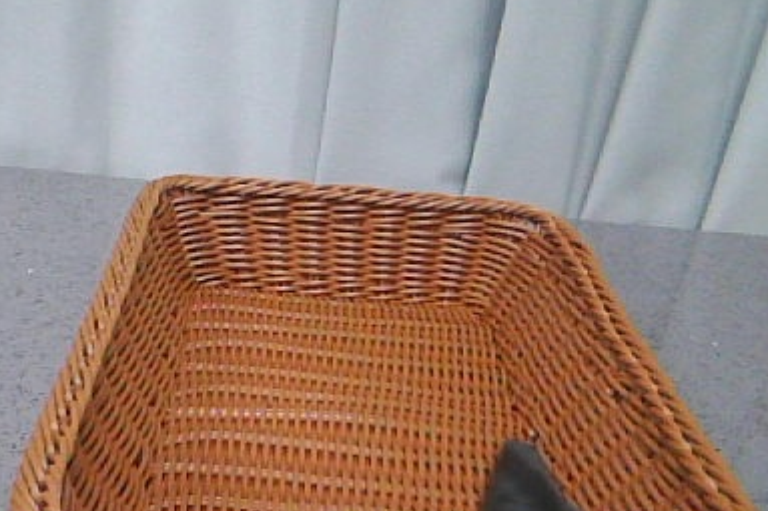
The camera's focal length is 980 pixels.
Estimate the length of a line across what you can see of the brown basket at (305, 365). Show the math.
Actual size ≈ 24.1 cm
Opposite edges: (44, 409), (717, 454)
Apparent size = sqrt((717 - 44)^2 + (454 - 409)^2) = 675 px
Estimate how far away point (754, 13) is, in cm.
69.8
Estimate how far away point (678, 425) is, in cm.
37.6
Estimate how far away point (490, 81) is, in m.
0.71
